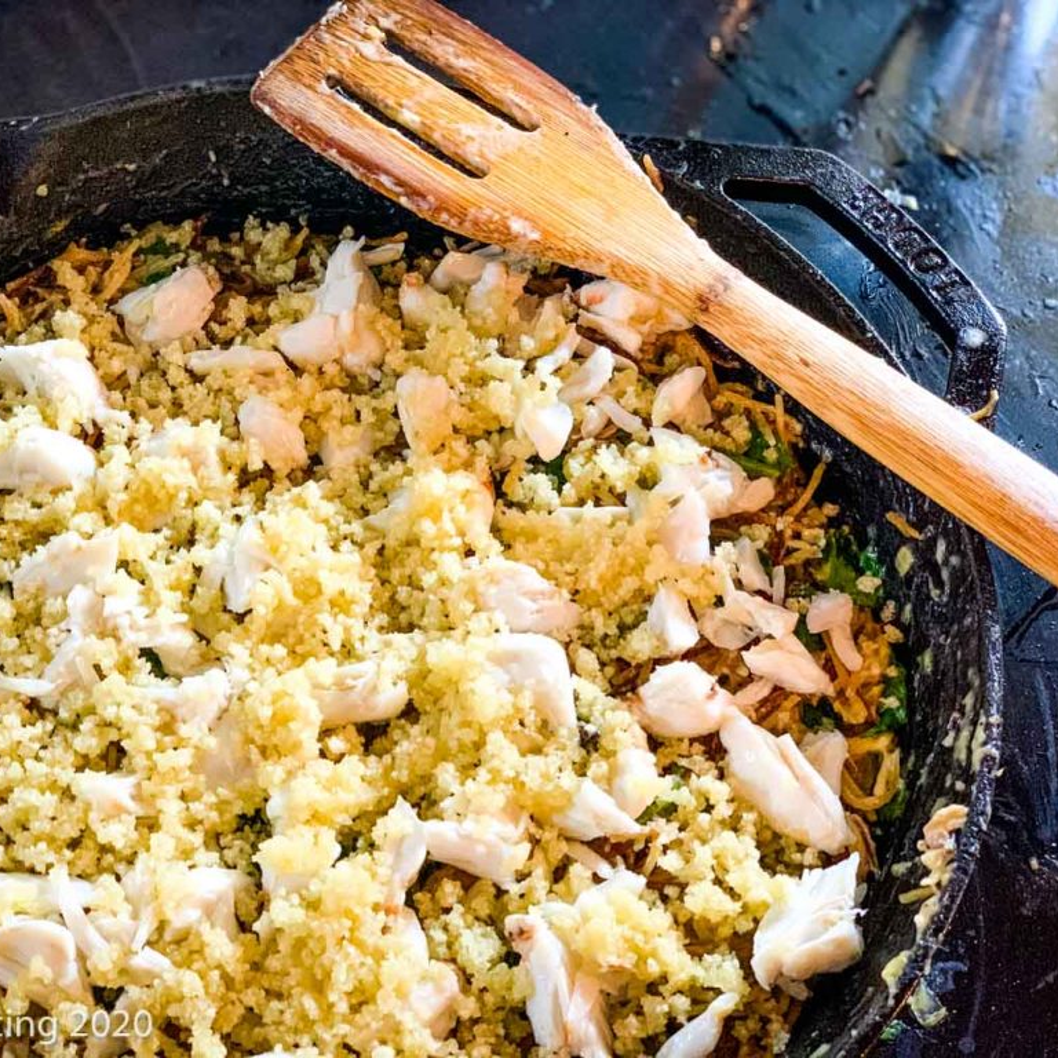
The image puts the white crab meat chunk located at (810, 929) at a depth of 46.6 centimeters.
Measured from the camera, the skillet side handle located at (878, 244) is 52.9 centimeters away.
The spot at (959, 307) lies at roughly 51.7 centimeters from the camera.
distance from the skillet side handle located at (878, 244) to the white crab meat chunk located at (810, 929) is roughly 17.7 centimeters
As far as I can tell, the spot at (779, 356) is 50.2 centimeters from the camera.
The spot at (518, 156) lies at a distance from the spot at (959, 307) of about 11.8 centimeters.
